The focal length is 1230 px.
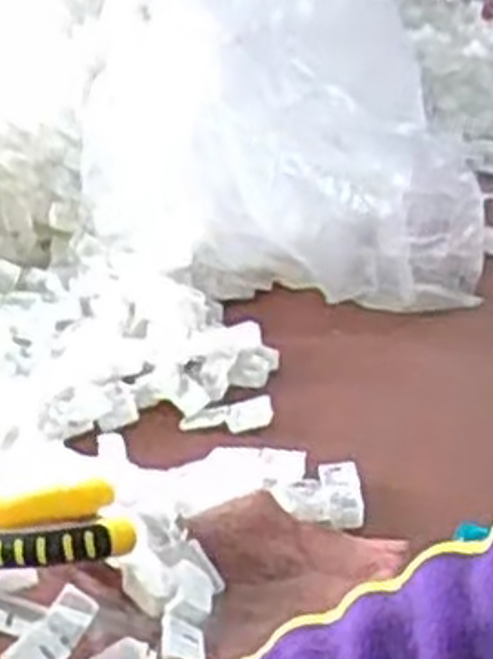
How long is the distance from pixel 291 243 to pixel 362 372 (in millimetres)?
131

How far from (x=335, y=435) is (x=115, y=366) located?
0.158 meters

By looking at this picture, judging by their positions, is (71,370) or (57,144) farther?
(57,144)

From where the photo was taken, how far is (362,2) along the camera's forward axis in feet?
2.901

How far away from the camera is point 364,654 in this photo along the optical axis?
31.9 centimetres

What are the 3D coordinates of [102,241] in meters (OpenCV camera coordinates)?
(-0.107, -0.064, 0.932)

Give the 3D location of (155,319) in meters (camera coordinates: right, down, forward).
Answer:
(-0.062, -0.006, 0.848)

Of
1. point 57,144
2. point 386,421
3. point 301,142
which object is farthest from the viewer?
point 57,144

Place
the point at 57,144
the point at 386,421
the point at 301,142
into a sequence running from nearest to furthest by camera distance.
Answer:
the point at 386,421
the point at 301,142
the point at 57,144

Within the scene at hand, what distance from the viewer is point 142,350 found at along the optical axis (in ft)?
2.661

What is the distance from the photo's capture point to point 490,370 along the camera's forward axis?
0.803 metres

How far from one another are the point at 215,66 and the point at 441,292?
9.13 inches

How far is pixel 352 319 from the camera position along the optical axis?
912 mm

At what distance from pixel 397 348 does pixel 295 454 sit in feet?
0.625

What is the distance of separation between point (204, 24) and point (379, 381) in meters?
0.256

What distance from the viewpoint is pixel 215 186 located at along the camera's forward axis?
2.850 ft

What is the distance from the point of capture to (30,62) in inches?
47.06

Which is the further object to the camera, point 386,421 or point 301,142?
point 301,142

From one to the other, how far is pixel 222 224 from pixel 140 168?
71 millimetres

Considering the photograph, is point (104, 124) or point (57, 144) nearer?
point (104, 124)

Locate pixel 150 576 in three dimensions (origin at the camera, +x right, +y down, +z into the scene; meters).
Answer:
(-0.043, 0.108, 0.536)

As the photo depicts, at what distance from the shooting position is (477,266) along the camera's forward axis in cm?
95.4

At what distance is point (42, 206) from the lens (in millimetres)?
983
